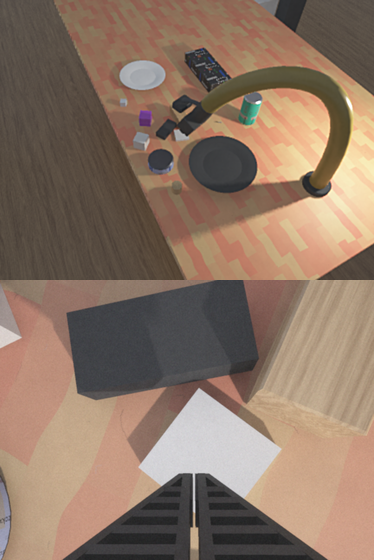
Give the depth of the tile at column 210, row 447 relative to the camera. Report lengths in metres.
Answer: around 0.133 m
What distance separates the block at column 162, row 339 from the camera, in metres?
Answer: around 0.126 m
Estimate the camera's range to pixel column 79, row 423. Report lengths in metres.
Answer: around 0.148 m
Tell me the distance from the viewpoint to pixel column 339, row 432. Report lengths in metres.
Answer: around 0.107 m
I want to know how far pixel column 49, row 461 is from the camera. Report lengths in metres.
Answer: around 0.148 m
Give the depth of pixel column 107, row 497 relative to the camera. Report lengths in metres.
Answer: around 0.143 m
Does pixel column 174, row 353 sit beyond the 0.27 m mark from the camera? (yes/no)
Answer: no
